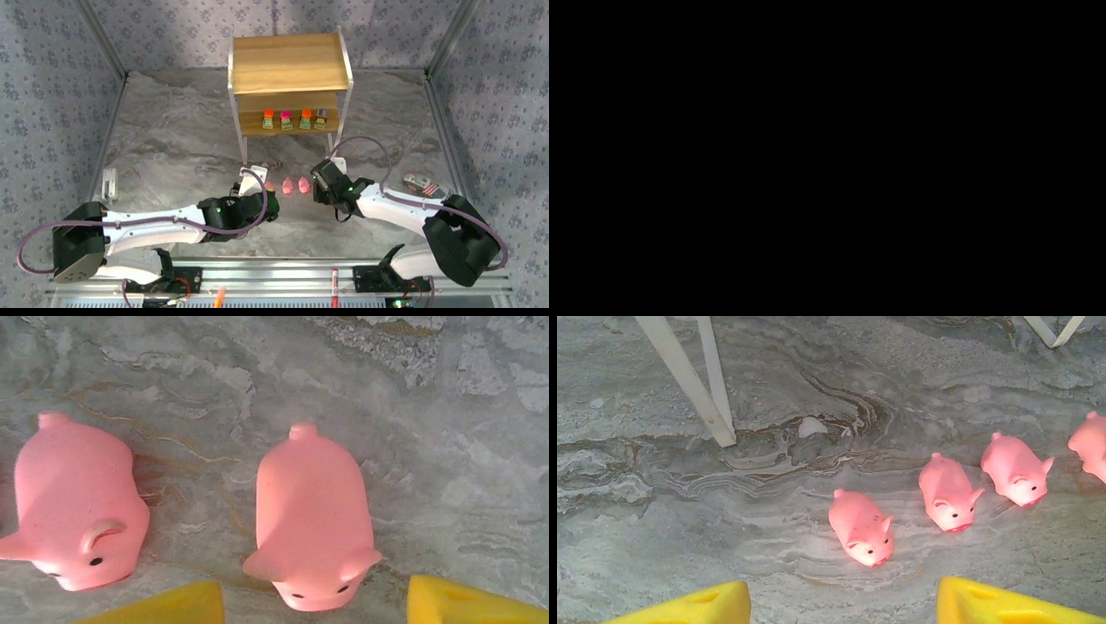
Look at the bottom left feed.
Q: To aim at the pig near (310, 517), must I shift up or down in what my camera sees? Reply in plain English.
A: It has to go up to point at the pig near (310, 517).
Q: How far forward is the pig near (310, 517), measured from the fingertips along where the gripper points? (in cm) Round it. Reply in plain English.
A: Close to 1 centimetre.
